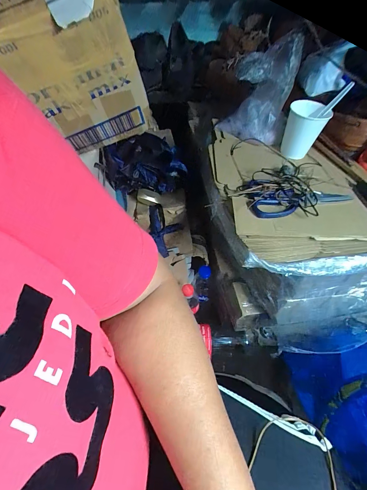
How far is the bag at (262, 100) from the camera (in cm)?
50.3
